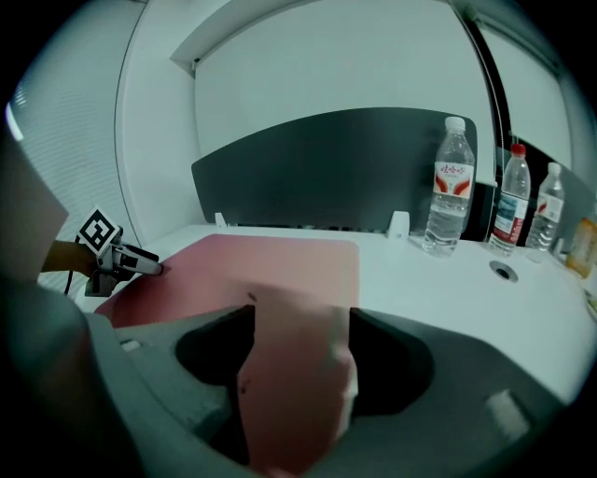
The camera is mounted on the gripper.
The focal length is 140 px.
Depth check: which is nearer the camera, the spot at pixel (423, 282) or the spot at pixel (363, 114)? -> the spot at pixel (423, 282)
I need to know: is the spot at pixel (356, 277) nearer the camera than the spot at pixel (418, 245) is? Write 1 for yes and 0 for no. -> 1
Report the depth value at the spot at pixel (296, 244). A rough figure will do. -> approx. 29 cm
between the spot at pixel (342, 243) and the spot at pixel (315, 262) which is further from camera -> the spot at pixel (342, 243)
